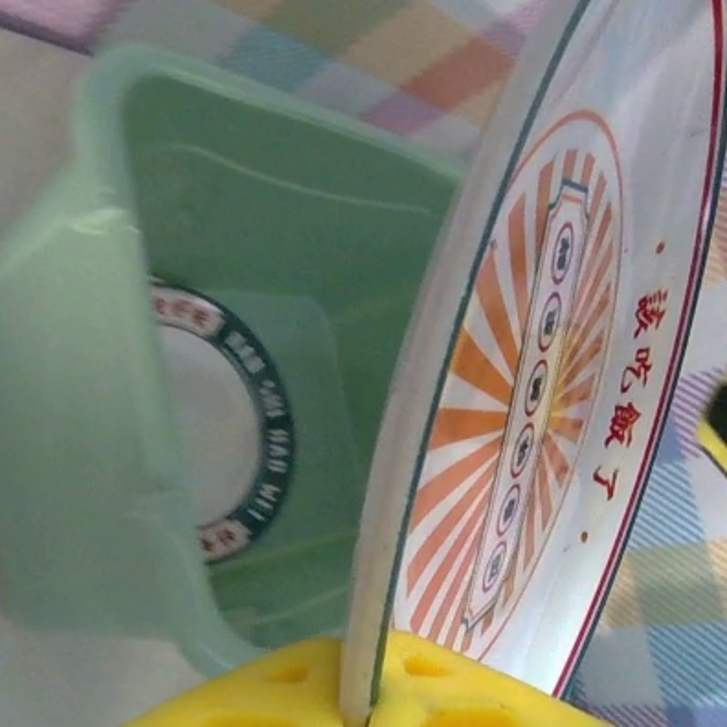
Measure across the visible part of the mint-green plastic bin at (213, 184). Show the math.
True size: about 24.7 cm
Edge pixels: (106, 631), (250, 83)
Apparent size = sqrt((250 - 106)^2 + (631 - 83)^2) = 567 px
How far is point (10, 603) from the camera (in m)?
0.371
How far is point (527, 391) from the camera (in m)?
0.144
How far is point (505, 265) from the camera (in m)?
0.117
